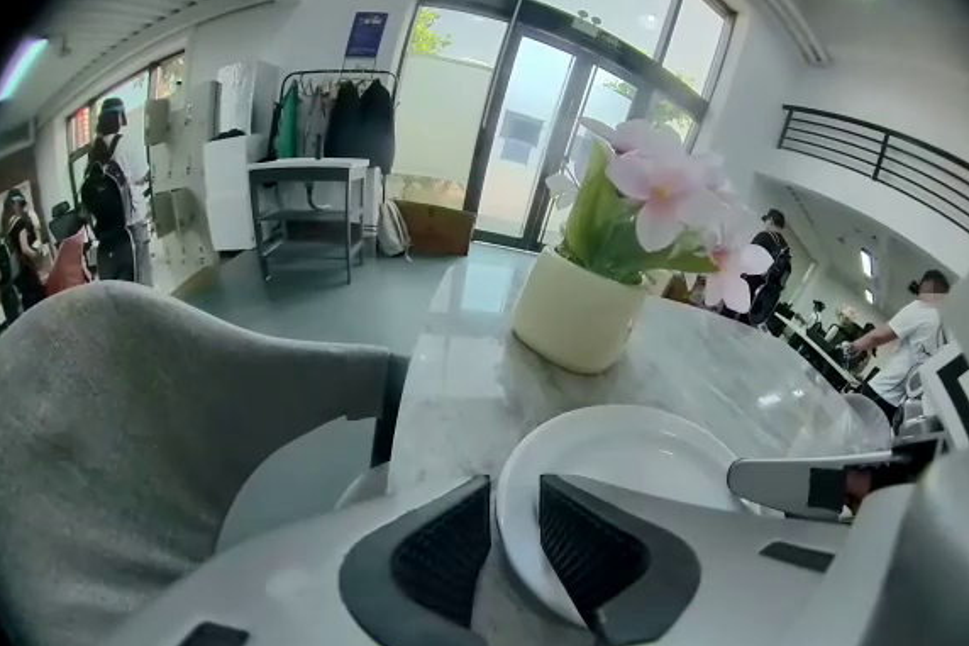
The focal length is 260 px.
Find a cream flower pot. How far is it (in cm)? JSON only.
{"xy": [575, 317], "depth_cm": 18.0}
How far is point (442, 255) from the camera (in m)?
2.292
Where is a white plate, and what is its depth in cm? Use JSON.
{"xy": [647, 450], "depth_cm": 13.2}
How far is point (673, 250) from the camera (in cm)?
13.8
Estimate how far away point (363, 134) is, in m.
1.415
